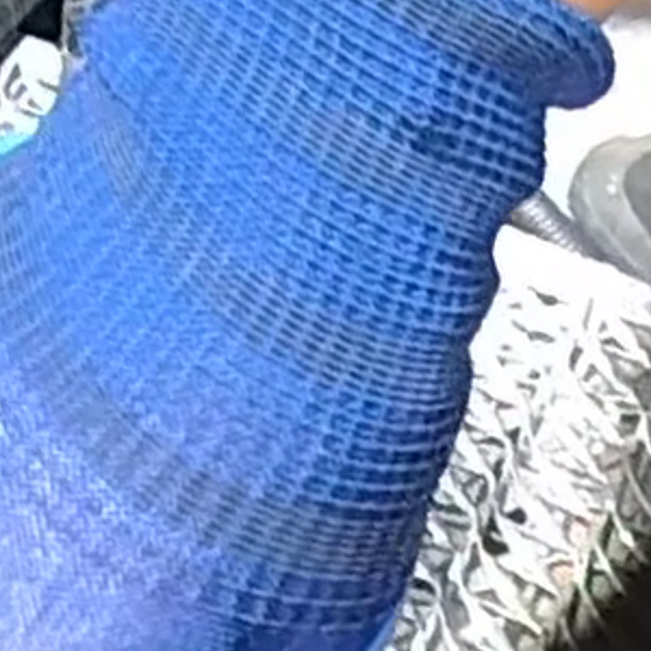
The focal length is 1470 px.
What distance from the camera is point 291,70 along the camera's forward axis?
0.572 ft

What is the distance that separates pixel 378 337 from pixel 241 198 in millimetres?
23

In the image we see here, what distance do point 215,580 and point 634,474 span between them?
0.863 feet

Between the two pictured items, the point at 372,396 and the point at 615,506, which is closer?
the point at 372,396

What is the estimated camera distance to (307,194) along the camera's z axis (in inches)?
6.89

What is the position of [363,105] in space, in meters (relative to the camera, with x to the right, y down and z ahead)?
(0.004, -0.026, 0.173)

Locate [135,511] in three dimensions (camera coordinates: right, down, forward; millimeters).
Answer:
(-22, 22, 174)

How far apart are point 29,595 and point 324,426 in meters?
0.040

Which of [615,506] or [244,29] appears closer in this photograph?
[244,29]

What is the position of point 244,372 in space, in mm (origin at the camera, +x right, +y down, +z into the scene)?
(-10, 6, 175)

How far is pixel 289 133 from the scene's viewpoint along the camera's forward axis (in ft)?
0.576

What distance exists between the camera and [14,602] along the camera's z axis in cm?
17.2

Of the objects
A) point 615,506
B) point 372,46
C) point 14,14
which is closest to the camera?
point 372,46

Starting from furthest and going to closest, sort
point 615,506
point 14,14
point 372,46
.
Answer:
1. point 14,14
2. point 615,506
3. point 372,46

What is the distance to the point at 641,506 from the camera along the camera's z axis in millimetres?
414

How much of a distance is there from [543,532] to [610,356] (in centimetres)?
5.6

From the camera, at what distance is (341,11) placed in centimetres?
17.0

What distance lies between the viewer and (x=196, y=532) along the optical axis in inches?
6.86

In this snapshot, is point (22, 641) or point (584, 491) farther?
point (584, 491)

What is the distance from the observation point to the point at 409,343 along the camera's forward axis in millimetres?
180

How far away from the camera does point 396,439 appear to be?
0.183m
